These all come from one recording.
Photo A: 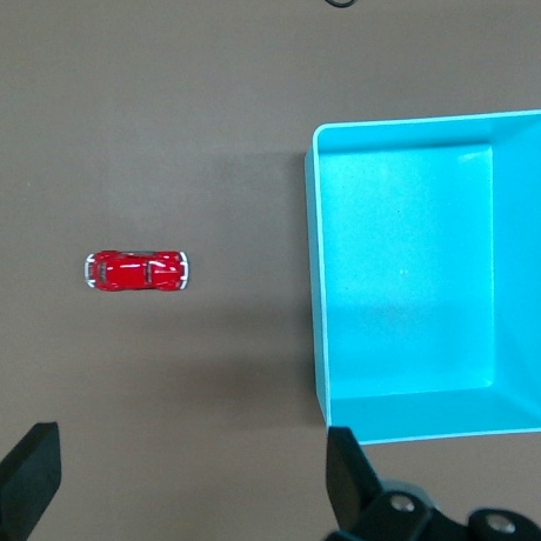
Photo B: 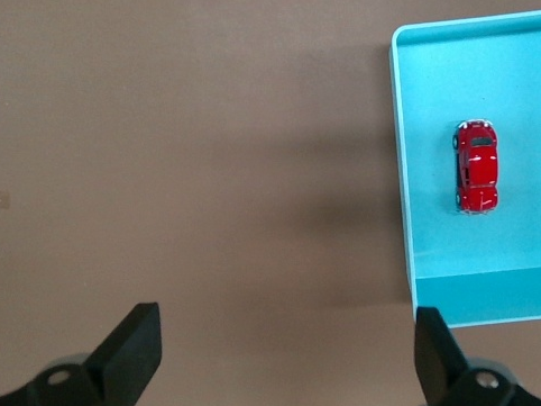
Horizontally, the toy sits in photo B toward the right.
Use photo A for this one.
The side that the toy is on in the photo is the left.
